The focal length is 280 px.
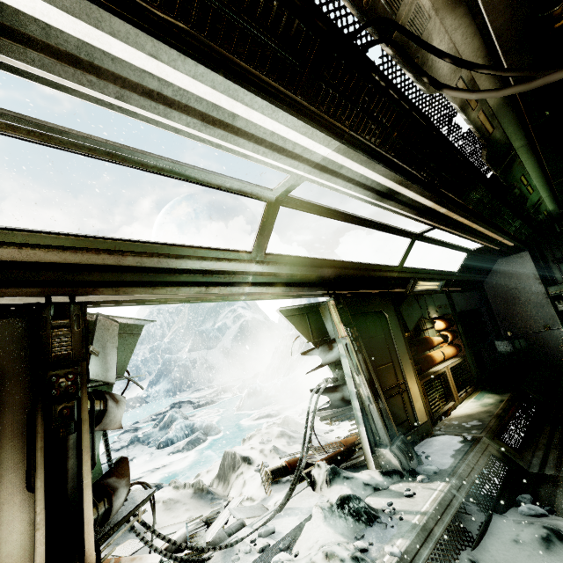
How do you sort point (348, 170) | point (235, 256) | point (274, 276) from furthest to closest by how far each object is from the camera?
1. point (274, 276)
2. point (235, 256)
3. point (348, 170)

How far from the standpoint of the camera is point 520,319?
976 cm

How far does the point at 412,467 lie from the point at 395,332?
7.34 feet

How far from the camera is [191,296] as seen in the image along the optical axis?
2996 mm

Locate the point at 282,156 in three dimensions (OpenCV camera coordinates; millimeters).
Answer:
(11, -1084, 2434)

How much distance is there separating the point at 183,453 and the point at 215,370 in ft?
116

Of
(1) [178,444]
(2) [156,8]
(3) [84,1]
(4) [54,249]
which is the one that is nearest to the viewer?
(3) [84,1]

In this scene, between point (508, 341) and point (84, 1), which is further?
point (508, 341)

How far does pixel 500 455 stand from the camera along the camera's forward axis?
4.34m

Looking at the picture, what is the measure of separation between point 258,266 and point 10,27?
251 cm

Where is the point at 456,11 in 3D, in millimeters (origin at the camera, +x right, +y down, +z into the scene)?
(1364, -2106, 2199)

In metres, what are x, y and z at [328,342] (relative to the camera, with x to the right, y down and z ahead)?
(0.83, 1.08, 4.98)

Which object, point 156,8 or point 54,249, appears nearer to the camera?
point 156,8

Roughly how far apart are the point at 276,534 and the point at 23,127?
4415 millimetres

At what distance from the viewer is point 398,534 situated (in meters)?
2.85

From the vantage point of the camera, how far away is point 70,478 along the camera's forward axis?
1.89 metres

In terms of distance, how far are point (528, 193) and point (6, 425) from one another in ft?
28.4

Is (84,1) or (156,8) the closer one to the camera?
(84,1)

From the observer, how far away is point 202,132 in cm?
201

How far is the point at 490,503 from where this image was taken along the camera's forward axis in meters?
3.47

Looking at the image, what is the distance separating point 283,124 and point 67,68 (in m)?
1.29

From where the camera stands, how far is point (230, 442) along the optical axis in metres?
12.7

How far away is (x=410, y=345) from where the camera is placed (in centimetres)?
596
